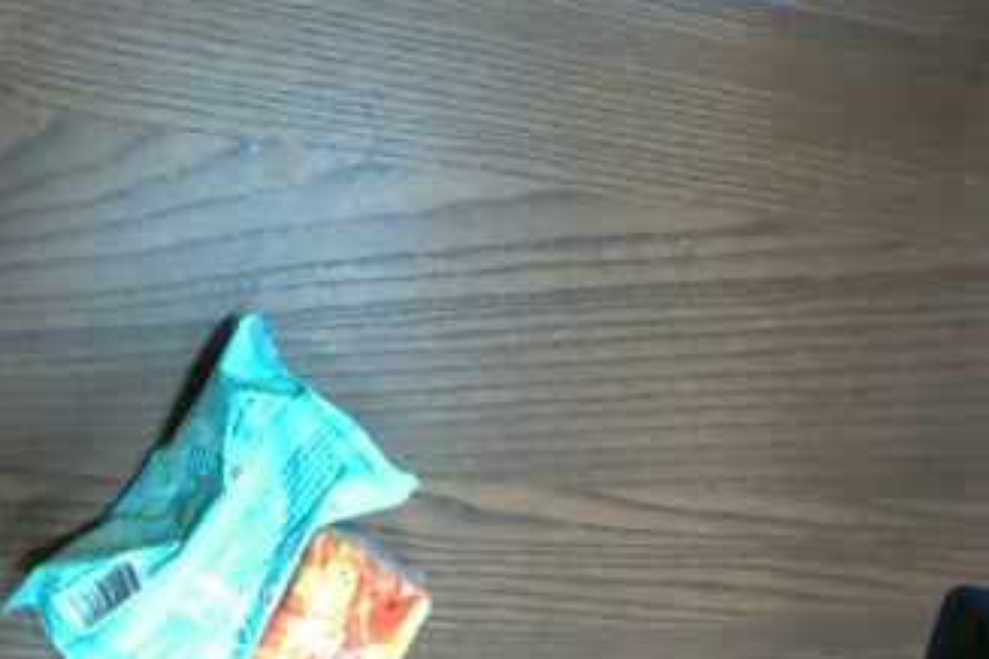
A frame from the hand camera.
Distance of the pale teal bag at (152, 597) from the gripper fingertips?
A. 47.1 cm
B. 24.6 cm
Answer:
B
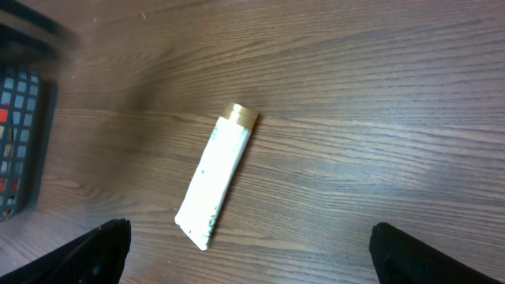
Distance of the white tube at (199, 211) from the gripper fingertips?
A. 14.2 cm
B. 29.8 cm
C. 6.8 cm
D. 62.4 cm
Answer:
B
